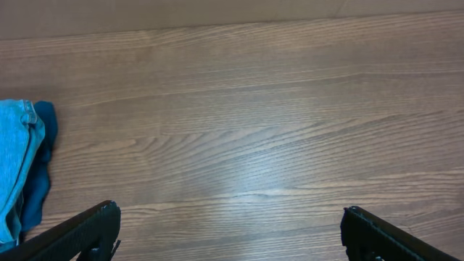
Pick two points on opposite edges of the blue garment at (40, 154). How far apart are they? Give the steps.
Actual size ~ 22.3 cm
Edges: (30, 228), (48, 102)
Size in pixels = sqrt((48 - 30)**2 + (228 - 102)**2) = 127 px
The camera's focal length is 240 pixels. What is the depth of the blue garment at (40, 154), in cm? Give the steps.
Distance from the camera = focal length * actual size / size in pixels = 240 * 22.3 / 127 = 42.1 cm
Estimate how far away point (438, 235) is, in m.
0.420
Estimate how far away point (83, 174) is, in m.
0.429
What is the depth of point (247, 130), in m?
0.466
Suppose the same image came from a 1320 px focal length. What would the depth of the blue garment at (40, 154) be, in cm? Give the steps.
Distance from the camera = focal length * actual size / size in pixels = 1320 * 22.3 / 127 = 231.8 cm
